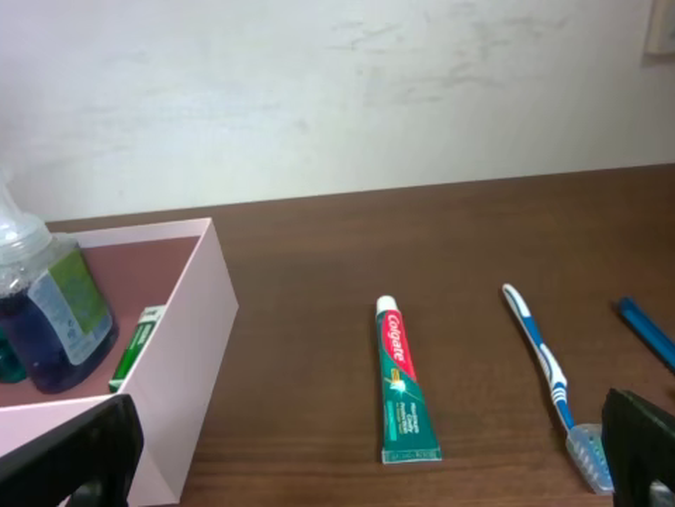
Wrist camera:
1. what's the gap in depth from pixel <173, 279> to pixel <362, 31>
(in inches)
4.7 in
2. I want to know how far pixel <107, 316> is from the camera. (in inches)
15.7 in
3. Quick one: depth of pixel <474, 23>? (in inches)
20.3 in
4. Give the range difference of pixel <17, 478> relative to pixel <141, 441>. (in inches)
-1.3 in
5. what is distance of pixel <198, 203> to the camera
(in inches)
25.8 in
